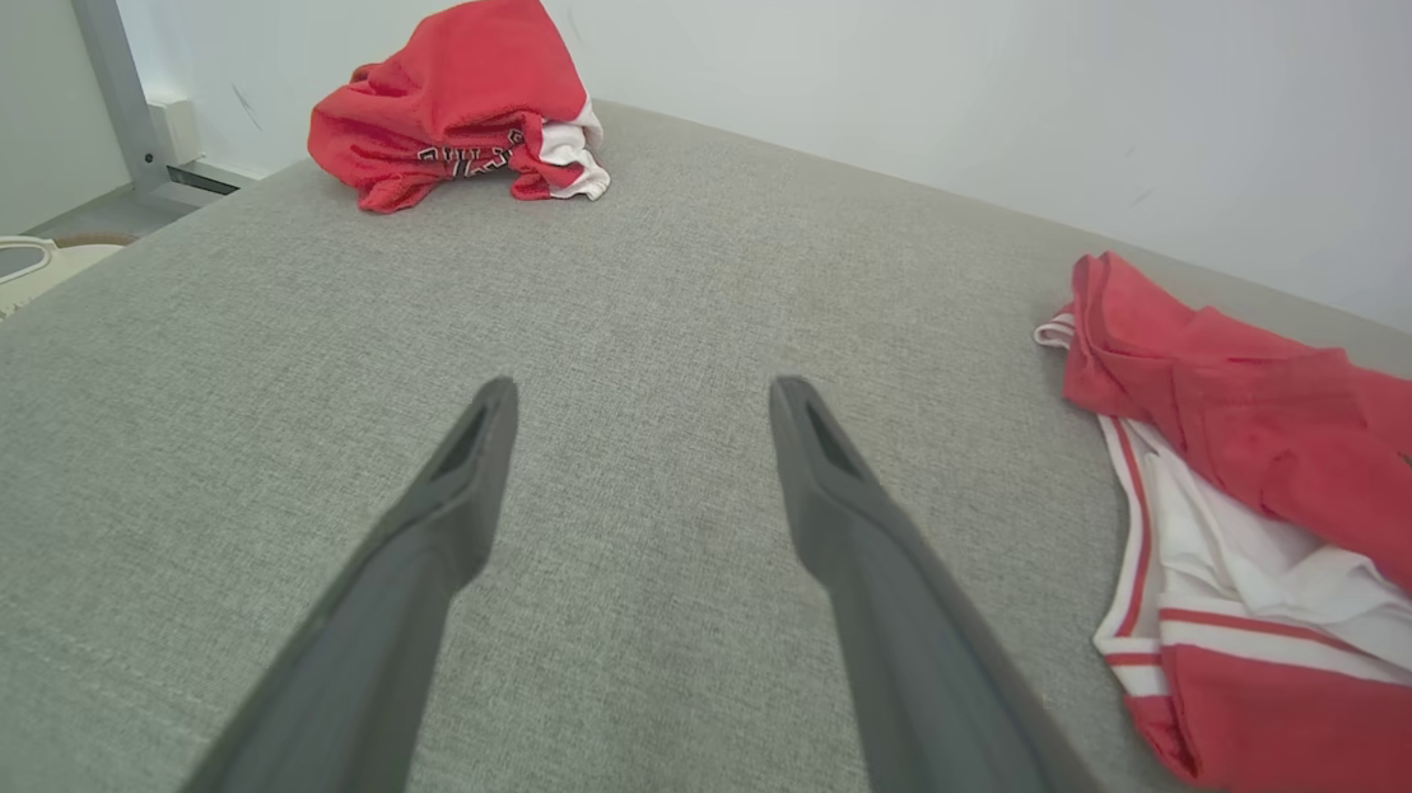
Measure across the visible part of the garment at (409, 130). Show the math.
Physical span ≈ 14.8 cm
Edge pixels: (312, 155), (583, 87)
Span in the image = √((583 - 312)² + (155 - 87)²) = 279 px
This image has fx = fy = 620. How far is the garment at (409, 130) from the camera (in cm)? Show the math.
Depth = focal length · physical span / span in the image = 620 · 14.8 / 279 = 32.9 cm
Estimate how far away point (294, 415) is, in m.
0.215
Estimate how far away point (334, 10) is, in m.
0.692
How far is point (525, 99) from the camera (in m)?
0.314
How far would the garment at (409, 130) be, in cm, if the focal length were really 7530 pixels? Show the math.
Depth = focal length · physical span / span in the image = 7530 · 14.8 / 279 = 399.4 cm
